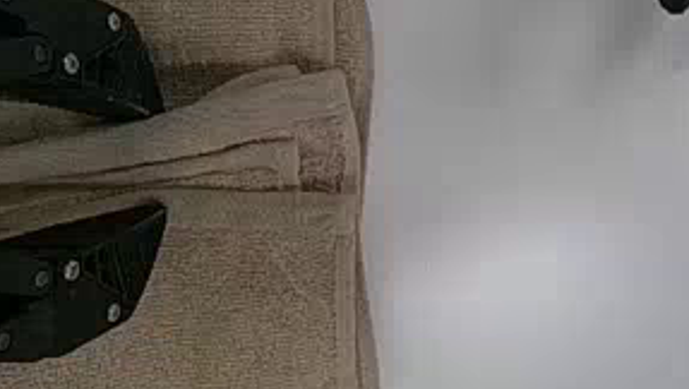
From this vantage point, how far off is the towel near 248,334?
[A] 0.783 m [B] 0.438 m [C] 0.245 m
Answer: C
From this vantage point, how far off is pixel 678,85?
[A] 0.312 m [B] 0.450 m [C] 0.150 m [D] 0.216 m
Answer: A
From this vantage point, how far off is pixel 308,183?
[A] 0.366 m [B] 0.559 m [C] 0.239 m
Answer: C
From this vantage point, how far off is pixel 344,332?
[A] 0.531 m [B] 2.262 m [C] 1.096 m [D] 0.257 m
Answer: D
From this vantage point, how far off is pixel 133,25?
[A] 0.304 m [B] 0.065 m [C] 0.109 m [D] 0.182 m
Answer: D
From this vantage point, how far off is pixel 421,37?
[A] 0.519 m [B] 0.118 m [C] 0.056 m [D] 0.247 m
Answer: D
